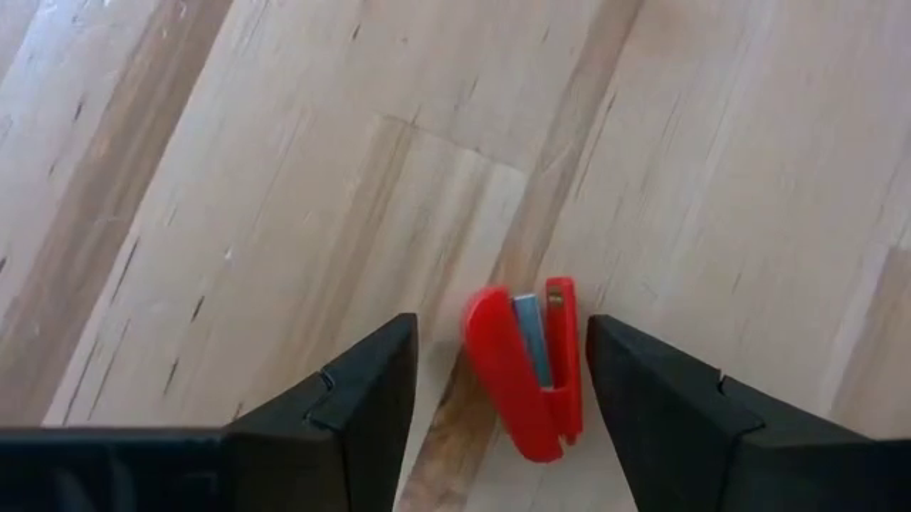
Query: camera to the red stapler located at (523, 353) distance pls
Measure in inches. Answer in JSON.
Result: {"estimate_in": 4}
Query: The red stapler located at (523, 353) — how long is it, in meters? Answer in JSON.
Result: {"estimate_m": 0.04}
